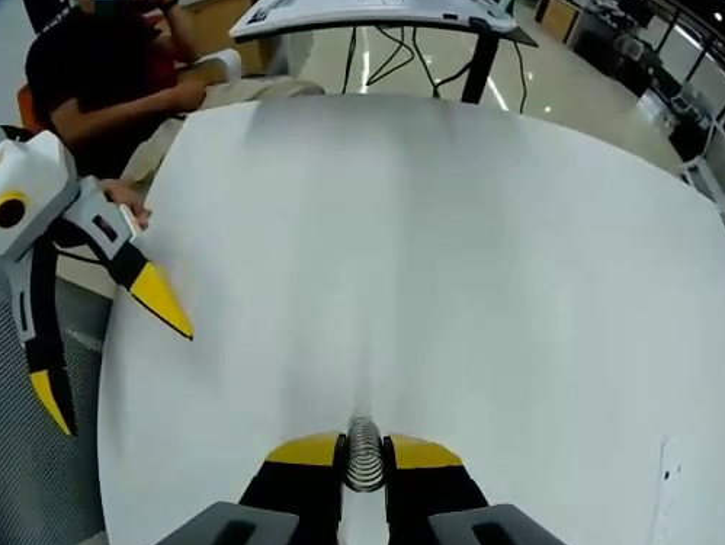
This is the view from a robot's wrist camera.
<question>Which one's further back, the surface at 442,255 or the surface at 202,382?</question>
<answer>the surface at 442,255</answer>
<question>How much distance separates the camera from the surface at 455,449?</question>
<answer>~18.4 centimetres</answer>
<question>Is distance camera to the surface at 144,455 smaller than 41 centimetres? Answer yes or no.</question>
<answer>yes</answer>
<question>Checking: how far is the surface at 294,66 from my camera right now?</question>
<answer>~169.7 centimetres</answer>
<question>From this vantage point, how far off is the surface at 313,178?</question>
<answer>~28.4 centimetres</answer>
